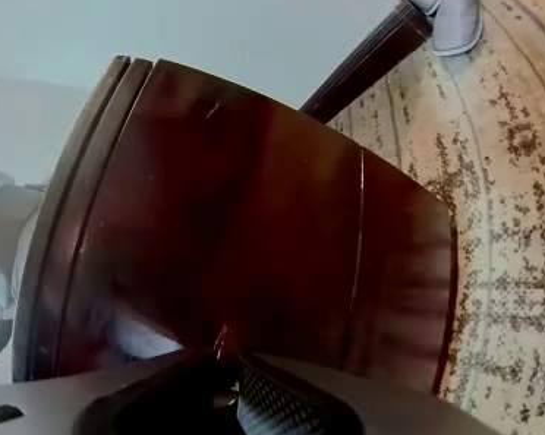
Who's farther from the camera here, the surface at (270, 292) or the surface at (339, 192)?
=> the surface at (339, 192)
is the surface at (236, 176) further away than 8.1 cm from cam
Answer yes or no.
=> yes
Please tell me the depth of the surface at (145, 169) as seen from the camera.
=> 11 cm
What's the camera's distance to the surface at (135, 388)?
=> 5 cm
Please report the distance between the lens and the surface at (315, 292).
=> 14 cm
